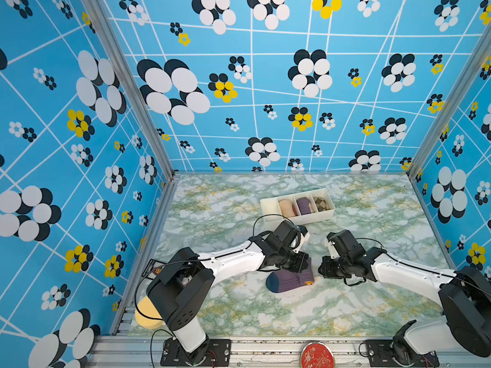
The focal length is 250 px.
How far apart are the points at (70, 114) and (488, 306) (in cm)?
103.4
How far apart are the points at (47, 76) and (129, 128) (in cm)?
34.1
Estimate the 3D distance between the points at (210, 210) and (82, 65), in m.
0.63
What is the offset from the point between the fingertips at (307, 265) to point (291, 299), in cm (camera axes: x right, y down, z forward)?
-5.3, 11.1, -0.4
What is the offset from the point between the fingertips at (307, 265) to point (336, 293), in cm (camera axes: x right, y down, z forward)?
10.1, 9.6, 1.0
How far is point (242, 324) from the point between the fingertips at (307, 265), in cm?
28.1
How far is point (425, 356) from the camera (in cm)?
74.2
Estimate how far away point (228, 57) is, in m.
0.87
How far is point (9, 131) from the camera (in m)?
0.52
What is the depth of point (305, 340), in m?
0.79
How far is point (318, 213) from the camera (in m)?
1.00
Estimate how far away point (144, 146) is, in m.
1.05
